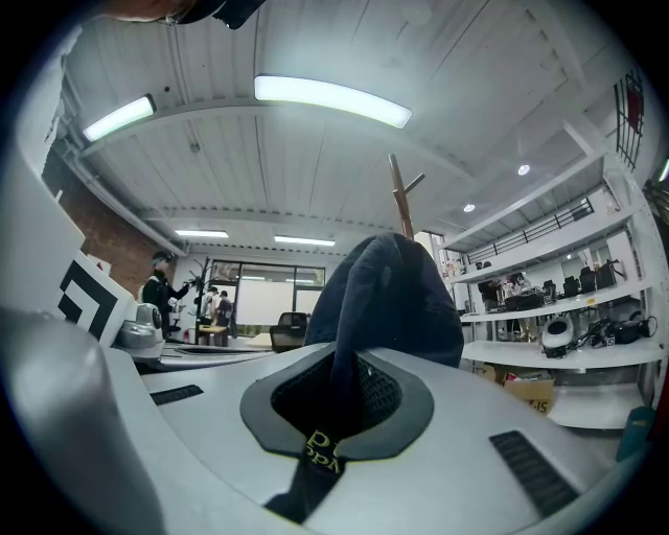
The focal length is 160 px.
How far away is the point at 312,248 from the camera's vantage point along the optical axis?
416.2 cm

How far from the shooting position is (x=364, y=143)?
1.402 metres

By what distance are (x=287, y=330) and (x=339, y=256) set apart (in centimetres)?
336.4

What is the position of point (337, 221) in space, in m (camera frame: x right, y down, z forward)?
(-0.060, -0.870, 2.890)

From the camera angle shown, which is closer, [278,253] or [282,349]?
[282,349]

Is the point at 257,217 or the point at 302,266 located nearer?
the point at 257,217

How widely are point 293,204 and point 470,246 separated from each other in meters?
2.573

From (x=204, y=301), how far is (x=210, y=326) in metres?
0.623

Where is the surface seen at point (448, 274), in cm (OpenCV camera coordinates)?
(113.5, 7.3, 146.2)

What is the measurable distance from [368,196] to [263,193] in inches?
62.08

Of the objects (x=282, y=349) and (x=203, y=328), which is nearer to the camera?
(x=282, y=349)

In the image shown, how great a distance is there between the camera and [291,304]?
4.163 m

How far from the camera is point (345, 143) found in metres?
1.413

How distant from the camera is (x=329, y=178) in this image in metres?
1.892

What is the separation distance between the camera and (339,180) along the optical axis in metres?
1.928

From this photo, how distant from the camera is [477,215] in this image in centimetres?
293.2

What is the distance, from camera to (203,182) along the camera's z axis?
1693 millimetres

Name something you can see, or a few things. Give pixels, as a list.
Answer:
- cloth (382, 298)
